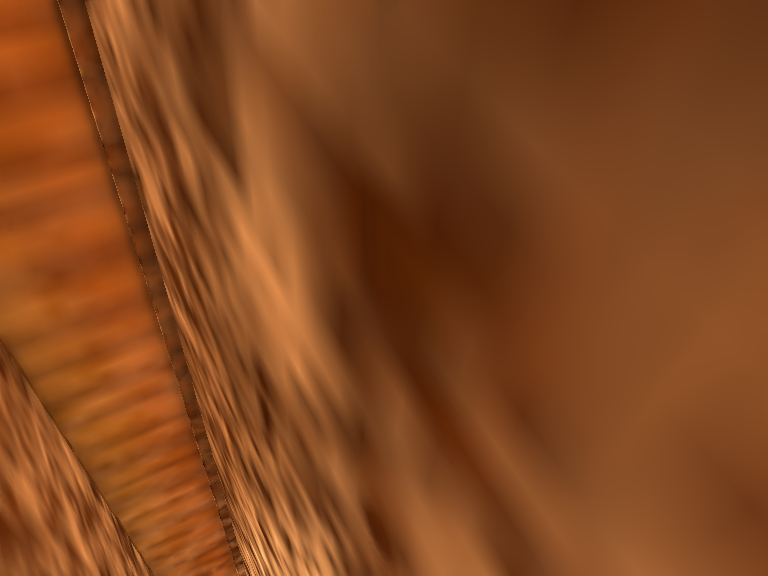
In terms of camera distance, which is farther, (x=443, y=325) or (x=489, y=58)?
(x=443, y=325)

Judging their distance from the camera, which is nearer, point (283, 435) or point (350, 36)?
point (350, 36)

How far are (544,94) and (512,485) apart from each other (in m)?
0.064

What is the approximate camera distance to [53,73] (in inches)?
15.22

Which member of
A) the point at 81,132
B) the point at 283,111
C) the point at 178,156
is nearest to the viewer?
the point at 283,111

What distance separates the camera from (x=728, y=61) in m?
0.050

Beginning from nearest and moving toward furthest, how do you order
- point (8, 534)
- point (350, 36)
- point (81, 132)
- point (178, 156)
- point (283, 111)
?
point (350, 36)
point (283, 111)
point (178, 156)
point (8, 534)
point (81, 132)

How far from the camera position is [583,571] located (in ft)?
0.322

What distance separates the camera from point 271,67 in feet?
0.454

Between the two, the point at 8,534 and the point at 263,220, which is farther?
the point at 8,534

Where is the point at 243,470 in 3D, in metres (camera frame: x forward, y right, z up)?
(0.512, -0.102, -0.133)

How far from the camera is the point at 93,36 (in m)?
0.370

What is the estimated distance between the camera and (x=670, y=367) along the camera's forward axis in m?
0.067

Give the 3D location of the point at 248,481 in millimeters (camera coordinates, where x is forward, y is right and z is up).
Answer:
(508, -98, -140)

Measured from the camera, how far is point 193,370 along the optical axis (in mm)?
590

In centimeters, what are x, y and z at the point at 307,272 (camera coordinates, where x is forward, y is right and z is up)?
(16.9, -1.8, 0.4)

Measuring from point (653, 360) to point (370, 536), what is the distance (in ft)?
0.529

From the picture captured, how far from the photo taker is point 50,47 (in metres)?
0.375

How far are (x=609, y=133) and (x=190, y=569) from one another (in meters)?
1.110

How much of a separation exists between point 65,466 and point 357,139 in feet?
1.827

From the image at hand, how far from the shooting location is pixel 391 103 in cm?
9.9

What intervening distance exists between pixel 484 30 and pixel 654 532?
0.059m

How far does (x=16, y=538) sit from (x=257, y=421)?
124 mm
